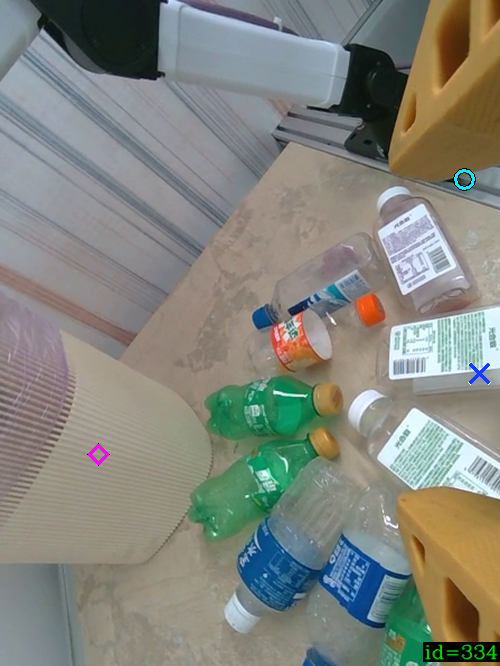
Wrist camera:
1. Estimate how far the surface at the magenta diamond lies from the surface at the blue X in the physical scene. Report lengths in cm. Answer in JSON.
{"result_cm": 34.5}
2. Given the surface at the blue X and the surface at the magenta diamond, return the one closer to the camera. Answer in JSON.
{"result": "surface at the blue X"}
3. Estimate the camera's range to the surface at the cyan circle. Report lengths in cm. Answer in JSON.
{"result_cm": 46.9}
